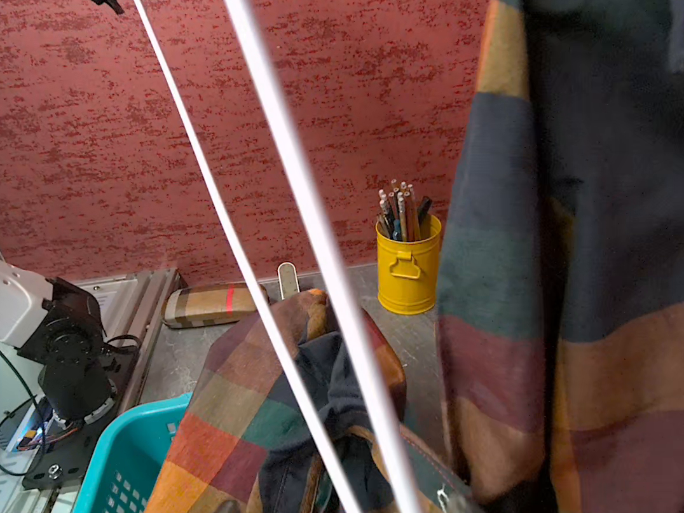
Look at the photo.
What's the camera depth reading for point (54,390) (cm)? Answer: 45.9
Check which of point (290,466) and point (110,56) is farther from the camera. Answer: point (110,56)
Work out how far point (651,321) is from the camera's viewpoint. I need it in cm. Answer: 21.5
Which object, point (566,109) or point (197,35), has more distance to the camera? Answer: point (197,35)
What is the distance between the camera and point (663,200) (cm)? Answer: 20.8
